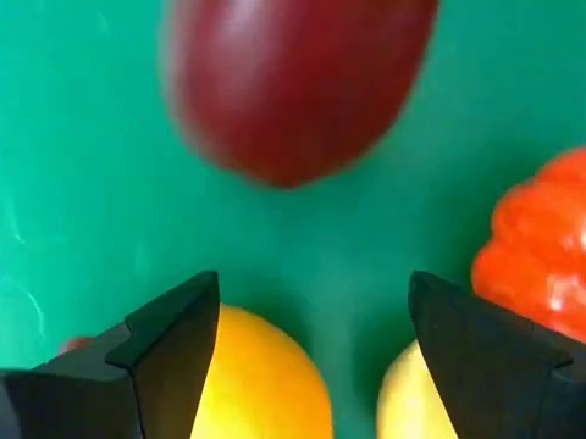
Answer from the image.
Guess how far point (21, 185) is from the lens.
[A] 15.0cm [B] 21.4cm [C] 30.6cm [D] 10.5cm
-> [A]
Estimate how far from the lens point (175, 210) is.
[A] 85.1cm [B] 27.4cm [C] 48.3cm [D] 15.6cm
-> [D]
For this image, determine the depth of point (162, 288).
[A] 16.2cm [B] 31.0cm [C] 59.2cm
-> [A]
